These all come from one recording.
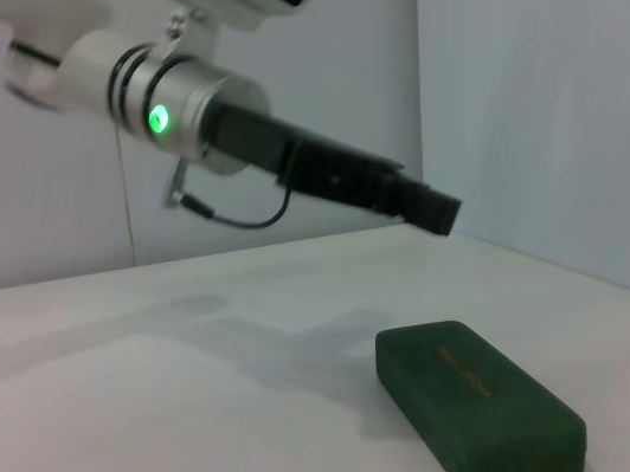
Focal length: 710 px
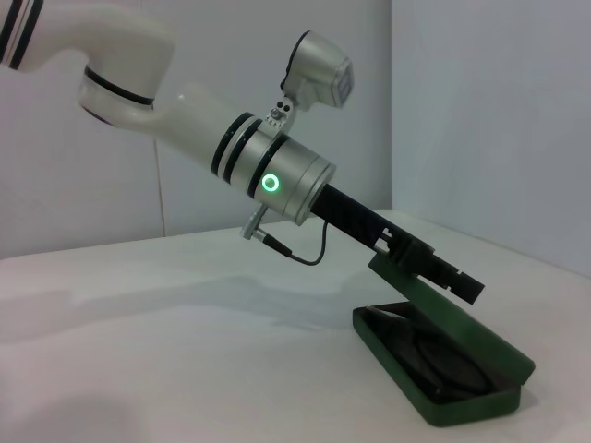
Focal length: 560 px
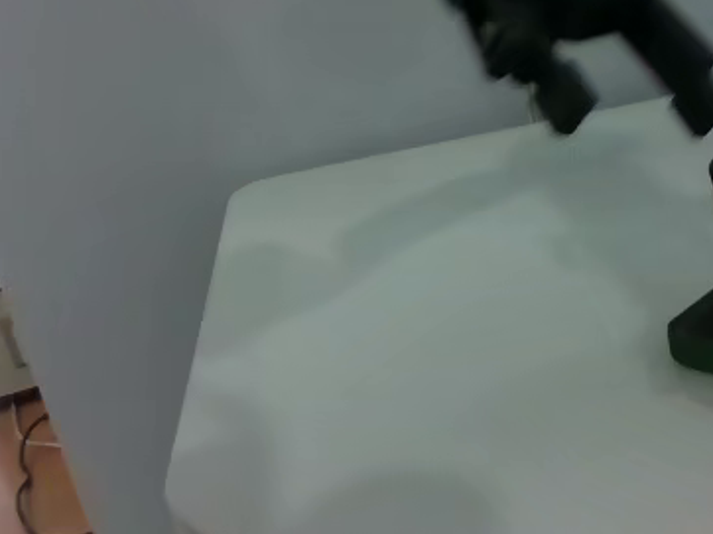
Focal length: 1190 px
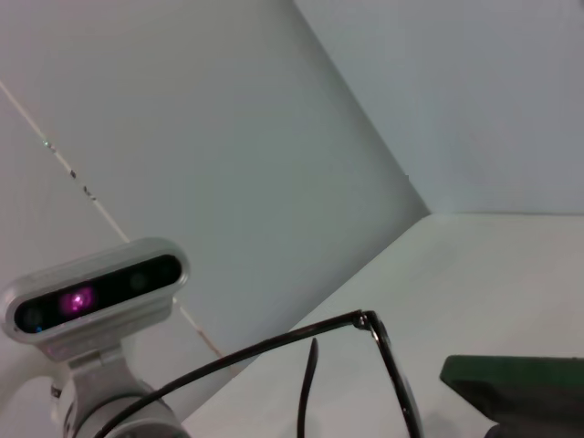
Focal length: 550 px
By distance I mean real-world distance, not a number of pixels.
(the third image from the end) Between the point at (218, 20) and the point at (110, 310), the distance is 39.3 cm.
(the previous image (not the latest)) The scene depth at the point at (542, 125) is 75.9 cm.
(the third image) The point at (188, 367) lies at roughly 83.4 cm from the camera.
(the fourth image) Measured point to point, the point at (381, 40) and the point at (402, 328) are 32.4 cm apart.
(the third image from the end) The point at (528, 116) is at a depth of 60.6 cm.
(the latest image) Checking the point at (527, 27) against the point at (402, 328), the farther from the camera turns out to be the point at (402, 328).
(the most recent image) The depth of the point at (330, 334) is 68.0 cm.
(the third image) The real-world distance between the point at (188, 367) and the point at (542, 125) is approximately 29.3 cm.
